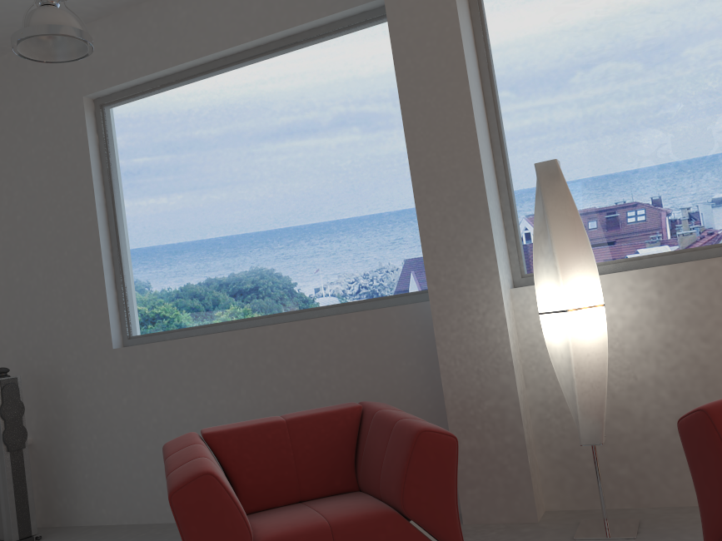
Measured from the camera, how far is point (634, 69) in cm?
389

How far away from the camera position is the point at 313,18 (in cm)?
452

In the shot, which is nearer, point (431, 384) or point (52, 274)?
point (431, 384)

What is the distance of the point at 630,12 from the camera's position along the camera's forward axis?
3.89 metres

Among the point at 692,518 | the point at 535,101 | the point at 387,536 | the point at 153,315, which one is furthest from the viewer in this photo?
the point at 153,315

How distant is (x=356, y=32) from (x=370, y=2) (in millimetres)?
223

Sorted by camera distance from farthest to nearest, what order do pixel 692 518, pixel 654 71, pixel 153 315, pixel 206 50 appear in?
pixel 153 315 > pixel 206 50 > pixel 654 71 > pixel 692 518

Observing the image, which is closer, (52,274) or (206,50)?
(206,50)

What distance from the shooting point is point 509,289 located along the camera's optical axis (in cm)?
400

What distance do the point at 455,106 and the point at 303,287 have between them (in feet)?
4.95

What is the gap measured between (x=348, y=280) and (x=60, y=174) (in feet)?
7.73

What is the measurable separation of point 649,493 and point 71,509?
3892 mm

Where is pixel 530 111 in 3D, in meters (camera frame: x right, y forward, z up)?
(0.94, 4.11, 0.89)

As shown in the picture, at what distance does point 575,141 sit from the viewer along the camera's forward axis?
4.00 meters

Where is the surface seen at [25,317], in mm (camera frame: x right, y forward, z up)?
(-2469, 5471, -346)

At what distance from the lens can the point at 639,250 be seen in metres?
3.87

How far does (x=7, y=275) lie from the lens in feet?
18.2

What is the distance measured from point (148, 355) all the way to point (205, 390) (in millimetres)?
505

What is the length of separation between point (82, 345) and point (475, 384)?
291 cm

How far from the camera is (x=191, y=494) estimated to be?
8.87ft

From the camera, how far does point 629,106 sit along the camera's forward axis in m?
3.89

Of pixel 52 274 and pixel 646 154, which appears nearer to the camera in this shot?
pixel 646 154

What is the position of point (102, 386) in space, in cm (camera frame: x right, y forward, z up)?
(-180, 517, -81)
